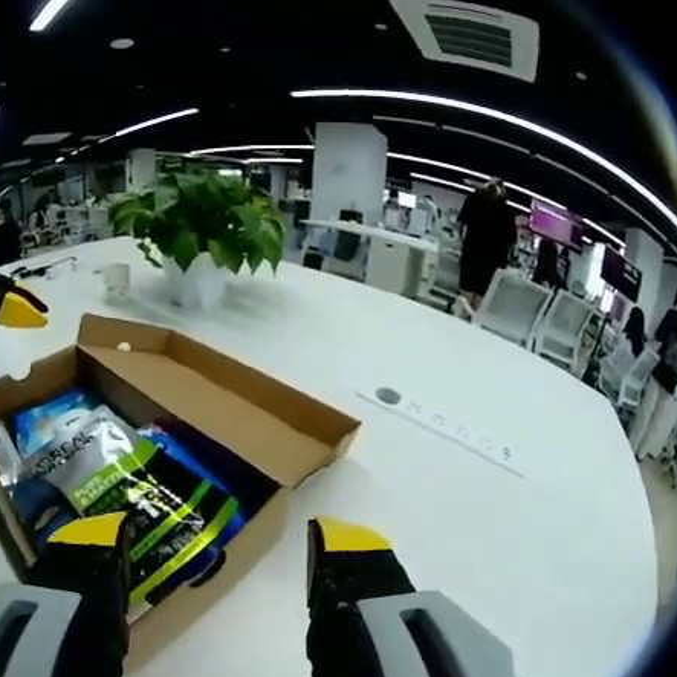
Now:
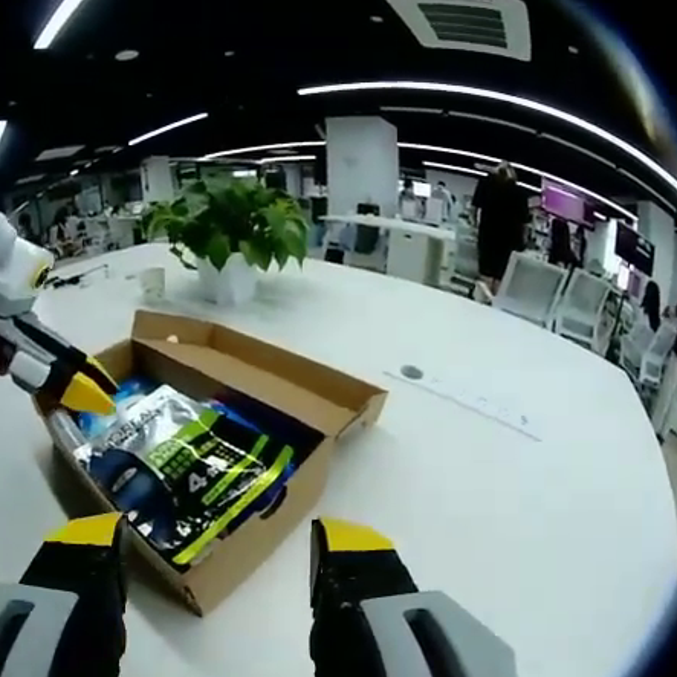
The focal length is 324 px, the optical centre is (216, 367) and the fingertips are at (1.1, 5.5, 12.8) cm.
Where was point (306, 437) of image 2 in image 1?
[258, 485]
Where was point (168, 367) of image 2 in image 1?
[112, 382]
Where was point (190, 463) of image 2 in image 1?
[119, 505]
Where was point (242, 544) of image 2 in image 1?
[169, 610]
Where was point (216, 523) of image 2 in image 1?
[140, 586]
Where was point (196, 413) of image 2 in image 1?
[131, 444]
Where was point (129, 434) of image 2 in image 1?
[57, 462]
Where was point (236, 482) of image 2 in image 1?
[168, 536]
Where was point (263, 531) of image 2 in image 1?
[194, 596]
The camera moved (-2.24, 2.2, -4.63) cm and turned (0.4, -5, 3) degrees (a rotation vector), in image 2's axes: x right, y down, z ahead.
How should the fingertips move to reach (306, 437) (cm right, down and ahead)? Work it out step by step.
Match in image 1: (258, 485)
Lens distortion: small
With the camera's turn undone = (258, 485) rotated by (-0.4, 5, -3) degrees = (294, 486)
Disparity in y = 486 - 437 = 49 px
Pixels from centre = 486 - 367 = 119 px
Depth = (focal length · move down - pixels from centre · move ahead) / disparity = (324 · 2.2 - 119 · (-4.63)) / 49 = (712.8 - (-550.97)) / 49 = 1263.77 / 49 = 25.8 cm
Right of the camera ≈ 7.5 cm
Down from the camera ≈ 5.8 cm
Offset = (right, down, depth) - fingertips = (7.5, 5.8, 25.8) - (1.1, 5.5, 12.8) = (6.4, 0.3, 13.0) cm
Would closing now pinch that exact spot? no
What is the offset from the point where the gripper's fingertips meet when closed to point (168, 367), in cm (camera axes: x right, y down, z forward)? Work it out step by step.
Match in image 1: (112, 382)
Lens distortion: too large to triangulate
Estimated depth ≈ 37.4 cm
Right of the camera = (x - centre x) · depth / focal length = (168 - 216) · 37.4 / 324 = -5.5 cm
Down from the camera = (y - centre y) · depth / focal length = (367 - 367) · 37.4 / 324 = 0.0 cm
Offset = (right, down, depth) - fingertips = (-5.5, 0.0, 37.4) - (1.1, 5.5, 12.8) = (-6.6, -5.5, 24.6) cm
Would closing now pinch that exact spot? no
